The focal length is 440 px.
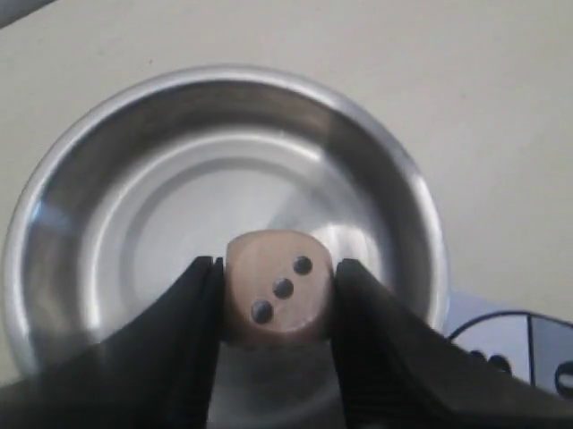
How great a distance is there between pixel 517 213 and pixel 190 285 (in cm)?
19.5

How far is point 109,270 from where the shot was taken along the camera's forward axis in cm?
21.6

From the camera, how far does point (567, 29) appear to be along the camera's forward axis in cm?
26.3

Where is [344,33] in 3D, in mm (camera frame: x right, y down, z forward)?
(35, -95, 260)

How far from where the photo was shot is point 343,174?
0.740ft

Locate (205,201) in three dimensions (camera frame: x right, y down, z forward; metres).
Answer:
(-0.041, 0.004, 0.231)

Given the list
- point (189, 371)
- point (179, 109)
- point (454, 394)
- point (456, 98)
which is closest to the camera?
point (454, 394)

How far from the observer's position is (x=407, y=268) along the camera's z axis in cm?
19.9

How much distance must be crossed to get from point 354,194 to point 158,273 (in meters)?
0.106

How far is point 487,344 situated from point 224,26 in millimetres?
221

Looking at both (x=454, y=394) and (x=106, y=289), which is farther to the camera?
(x=106, y=289)

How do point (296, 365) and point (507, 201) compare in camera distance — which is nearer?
point (296, 365)

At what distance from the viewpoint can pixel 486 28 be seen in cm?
26.2

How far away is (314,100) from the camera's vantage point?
0.206m

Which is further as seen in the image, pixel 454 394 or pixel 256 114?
pixel 256 114

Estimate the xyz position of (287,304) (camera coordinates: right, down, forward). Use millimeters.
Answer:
(1, 26, 105)

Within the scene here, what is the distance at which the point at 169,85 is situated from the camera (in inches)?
8.14

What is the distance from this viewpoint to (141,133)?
0.218 metres

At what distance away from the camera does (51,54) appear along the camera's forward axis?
259 millimetres

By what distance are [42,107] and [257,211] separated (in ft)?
0.444

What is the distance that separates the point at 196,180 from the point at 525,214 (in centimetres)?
17.2

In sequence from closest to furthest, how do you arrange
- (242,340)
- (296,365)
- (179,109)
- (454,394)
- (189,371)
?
(454,394)
(189,371)
(242,340)
(296,365)
(179,109)

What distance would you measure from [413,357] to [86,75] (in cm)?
24.5
